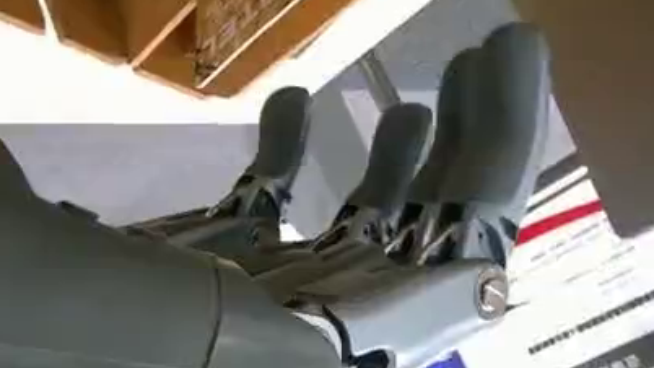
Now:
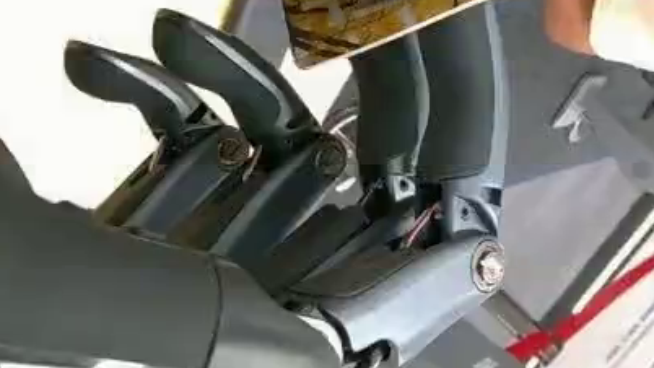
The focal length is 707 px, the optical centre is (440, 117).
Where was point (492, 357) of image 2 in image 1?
hidden
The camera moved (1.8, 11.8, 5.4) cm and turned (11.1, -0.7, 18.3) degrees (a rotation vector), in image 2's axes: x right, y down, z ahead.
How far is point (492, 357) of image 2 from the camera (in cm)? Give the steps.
In image 1: hidden, so can't triangulate
Depth by eye ≈ 136.0 cm
